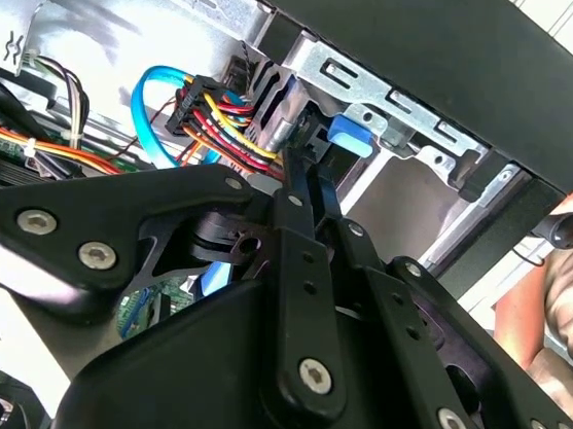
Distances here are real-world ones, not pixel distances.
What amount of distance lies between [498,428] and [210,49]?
26.2 cm

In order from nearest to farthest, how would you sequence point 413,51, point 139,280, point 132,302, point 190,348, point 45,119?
point 190,348, point 139,280, point 413,51, point 45,119, point 132,302

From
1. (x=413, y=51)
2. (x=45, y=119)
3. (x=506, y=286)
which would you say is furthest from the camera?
(x=506, y=286)

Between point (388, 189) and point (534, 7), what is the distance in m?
0.18

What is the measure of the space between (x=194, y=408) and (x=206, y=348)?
0.44 inches

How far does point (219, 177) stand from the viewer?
11.2 cm

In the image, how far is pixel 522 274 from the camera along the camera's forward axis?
17.32 inches

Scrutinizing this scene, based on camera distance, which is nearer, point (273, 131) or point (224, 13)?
point (224, 13)

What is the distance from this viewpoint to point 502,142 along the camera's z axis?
0.467 ft

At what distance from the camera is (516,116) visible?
0.452 ft

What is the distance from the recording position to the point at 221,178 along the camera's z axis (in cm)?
11.2

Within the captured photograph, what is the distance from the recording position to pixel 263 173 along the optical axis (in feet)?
0.53

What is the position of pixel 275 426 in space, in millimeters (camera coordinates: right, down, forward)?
(-2, 32, 62)

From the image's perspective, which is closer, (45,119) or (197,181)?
(197,181)

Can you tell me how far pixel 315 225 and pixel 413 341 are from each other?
56 mm

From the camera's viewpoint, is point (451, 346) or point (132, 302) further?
point (132, 302)

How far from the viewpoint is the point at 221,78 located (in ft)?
0.93

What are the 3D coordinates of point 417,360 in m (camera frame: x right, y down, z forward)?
(0.025, 0.028, 0.078)

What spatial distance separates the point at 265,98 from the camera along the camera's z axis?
188mm

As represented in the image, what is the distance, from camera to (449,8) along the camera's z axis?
4.54 inches

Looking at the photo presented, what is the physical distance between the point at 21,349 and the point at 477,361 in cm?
9.6

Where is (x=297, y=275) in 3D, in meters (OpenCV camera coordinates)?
(0.002, 0.013, 0.086)

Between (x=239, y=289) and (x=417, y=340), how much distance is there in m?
0.04
